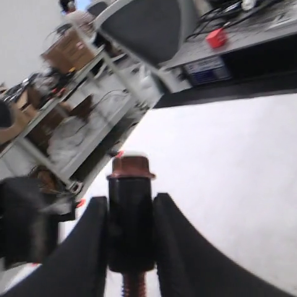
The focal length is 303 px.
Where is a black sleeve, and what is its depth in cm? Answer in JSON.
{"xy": [130, 229], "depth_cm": 10.8}
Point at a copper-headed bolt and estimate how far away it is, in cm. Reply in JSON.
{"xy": [131, 168], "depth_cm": 11.5}
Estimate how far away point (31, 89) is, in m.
2.16
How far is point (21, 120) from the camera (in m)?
1.98
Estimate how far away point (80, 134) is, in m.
2.41
